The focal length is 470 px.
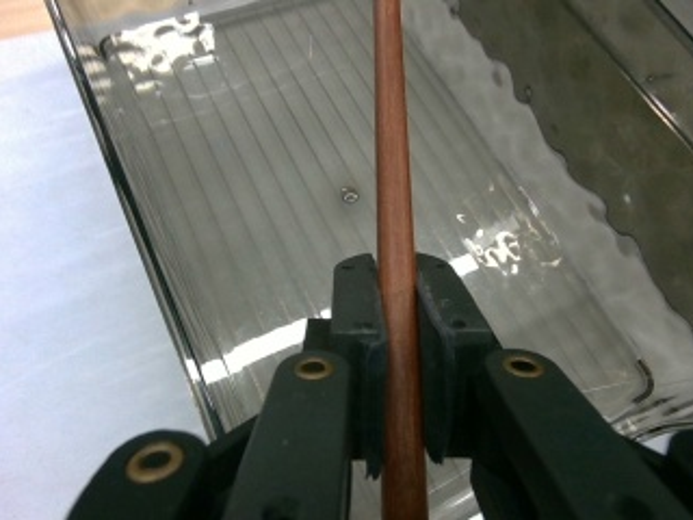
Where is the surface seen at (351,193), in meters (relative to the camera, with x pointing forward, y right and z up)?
(0.206, 0.002, 0.029)

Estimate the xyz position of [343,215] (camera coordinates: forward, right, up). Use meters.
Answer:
(0.201, -0.001, 0.019)

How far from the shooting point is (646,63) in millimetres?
170

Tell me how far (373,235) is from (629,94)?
10.3 cm

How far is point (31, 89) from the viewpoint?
21.4cm

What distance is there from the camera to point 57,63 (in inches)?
8.73

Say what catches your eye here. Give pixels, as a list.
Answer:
- stick (390, 196)

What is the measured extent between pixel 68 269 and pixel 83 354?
3.5cm

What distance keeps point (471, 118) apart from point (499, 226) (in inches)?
2.28

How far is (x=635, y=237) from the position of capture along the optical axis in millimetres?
166

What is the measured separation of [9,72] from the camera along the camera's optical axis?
21.7 centimetres

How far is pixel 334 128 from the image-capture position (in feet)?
0.72

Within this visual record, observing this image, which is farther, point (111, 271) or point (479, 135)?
point (479, 135)

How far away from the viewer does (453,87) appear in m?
0.23

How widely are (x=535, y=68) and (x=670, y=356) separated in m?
0.13

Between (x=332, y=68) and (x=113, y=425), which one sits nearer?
(x=113, y=425)

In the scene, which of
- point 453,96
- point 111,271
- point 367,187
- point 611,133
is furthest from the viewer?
point 453,96

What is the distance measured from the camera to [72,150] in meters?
0.20
